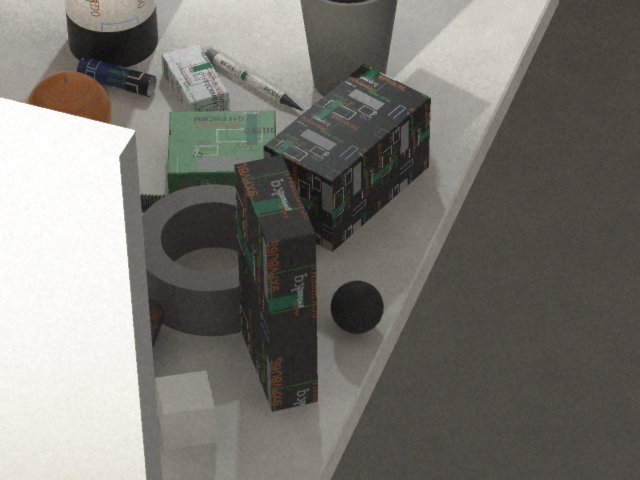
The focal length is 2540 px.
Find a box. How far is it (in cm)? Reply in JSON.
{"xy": [277, 282], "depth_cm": 175.7}
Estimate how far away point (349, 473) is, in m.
2.907
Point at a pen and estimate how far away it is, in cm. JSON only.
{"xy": [250, 78], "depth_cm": 210.4}
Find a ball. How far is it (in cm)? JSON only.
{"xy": [357, 307], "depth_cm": 187.6}
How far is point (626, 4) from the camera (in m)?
3.519
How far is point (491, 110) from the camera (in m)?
2.086
